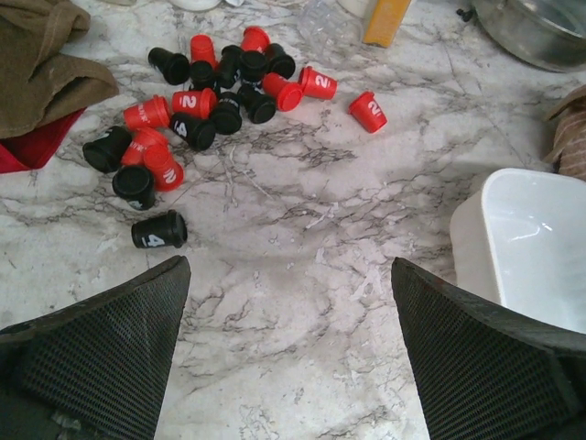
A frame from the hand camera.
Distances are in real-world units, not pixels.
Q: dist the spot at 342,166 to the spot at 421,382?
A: 31.5 cm
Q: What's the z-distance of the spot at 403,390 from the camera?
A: 32.1 cm
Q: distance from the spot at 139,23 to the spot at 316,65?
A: 23.1 cm
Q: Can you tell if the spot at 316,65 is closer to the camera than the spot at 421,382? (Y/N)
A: N
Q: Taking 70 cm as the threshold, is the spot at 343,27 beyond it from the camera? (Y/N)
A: N
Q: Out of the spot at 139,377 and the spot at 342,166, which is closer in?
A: the spot at 139,377
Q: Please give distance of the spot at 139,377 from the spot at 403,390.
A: 28.2 cm
